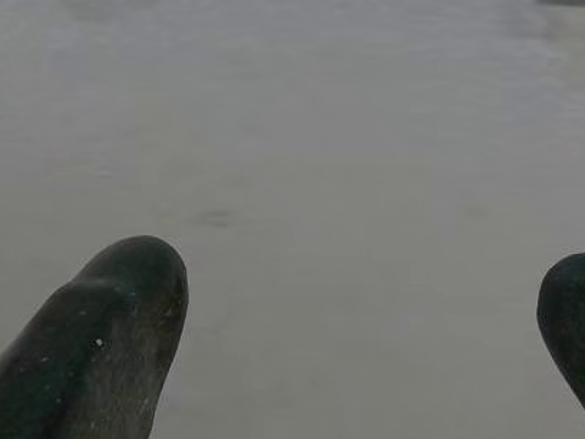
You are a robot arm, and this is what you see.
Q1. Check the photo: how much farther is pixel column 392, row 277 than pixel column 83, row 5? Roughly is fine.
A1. 8 cm

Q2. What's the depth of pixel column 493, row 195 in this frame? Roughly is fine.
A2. 39 cm

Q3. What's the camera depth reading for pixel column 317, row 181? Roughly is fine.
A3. 40 cm

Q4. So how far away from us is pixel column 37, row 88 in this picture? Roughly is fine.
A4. 38 cm

